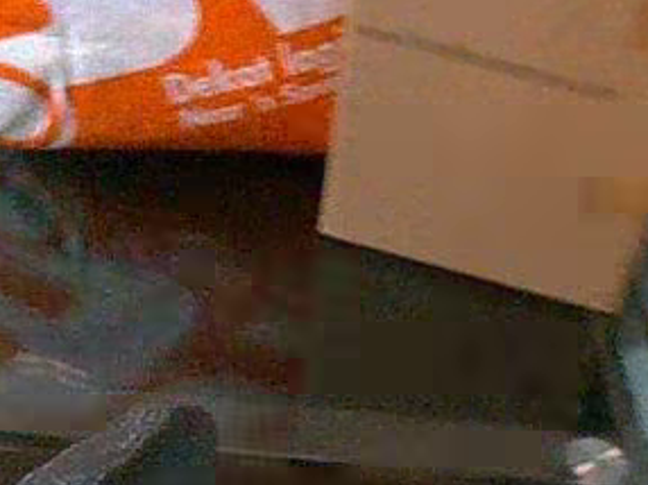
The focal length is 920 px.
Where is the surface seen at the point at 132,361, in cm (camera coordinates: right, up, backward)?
(-8.8, -5.6, -43.6)

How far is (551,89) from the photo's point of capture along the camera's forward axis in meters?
0.435

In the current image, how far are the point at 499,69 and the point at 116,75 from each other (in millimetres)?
207

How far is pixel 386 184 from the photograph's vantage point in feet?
1.619

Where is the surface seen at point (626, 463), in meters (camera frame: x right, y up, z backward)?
(0.139, -0.101, -0.401)

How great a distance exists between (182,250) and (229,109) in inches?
3.28

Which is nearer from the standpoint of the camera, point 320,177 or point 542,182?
point 542,182

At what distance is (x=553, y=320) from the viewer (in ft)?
1.574

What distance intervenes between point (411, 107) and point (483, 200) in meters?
0.060

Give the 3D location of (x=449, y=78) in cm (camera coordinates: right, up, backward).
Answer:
(6.2, 7.9, -45.1)

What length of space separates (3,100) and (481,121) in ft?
0.858

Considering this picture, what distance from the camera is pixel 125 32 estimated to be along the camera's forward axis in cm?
50.6

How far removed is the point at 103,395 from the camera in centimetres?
41.6

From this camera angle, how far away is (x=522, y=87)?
440 mm

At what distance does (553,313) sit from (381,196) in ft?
0.368

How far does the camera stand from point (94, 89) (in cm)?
52.2

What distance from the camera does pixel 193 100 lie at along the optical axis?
522 millimetres

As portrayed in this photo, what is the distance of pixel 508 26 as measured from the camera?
428mm

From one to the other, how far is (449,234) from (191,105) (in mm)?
158
